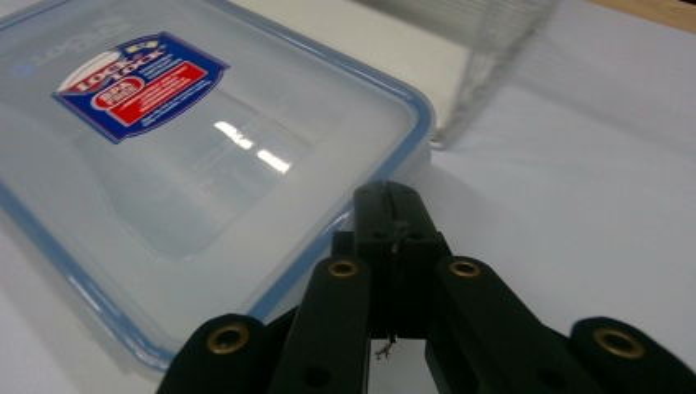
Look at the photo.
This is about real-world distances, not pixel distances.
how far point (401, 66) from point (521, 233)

~125mm.

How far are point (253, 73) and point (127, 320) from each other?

~160mm.

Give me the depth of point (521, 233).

~177mm.

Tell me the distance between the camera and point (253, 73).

~230mm.

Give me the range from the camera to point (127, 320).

~140mm.

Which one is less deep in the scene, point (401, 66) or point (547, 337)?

Point (547, 337).

